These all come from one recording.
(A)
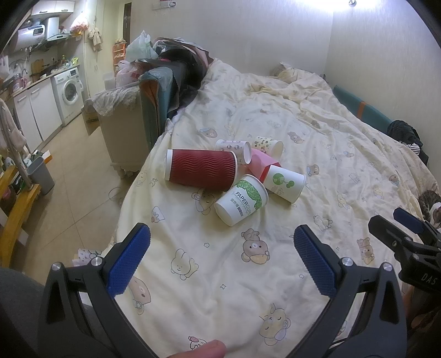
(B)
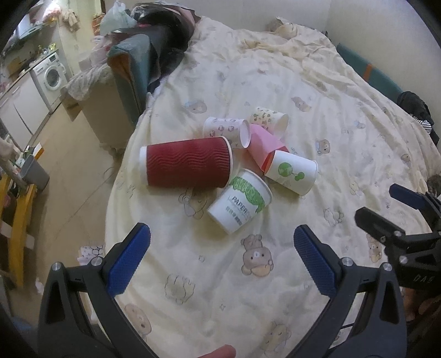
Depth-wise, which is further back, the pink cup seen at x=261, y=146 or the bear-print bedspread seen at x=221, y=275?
pink cup
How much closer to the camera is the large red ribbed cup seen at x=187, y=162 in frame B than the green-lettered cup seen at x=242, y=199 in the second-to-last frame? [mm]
57
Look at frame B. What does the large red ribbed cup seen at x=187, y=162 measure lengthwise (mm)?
135
